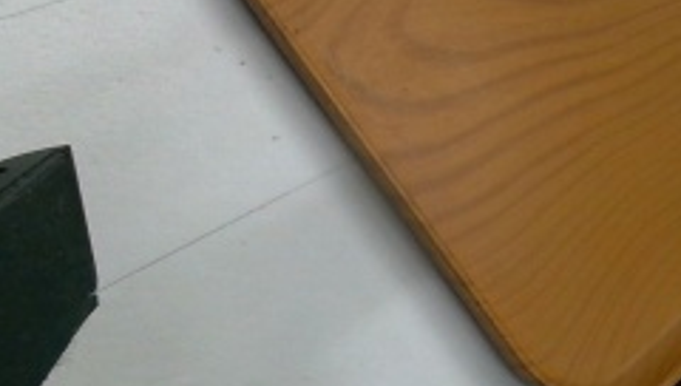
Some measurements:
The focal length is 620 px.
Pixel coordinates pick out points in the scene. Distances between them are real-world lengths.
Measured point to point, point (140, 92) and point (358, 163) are 7.1 cm apart.
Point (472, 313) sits 18.5 cm from the camera.
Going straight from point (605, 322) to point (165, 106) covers 15.3 cm.
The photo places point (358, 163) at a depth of 20.0 cm.
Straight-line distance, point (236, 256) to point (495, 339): 7.8 cm.
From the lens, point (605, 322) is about 19.1 cm away.
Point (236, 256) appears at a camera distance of 17.5 cm.
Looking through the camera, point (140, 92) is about 19.1 cm away.
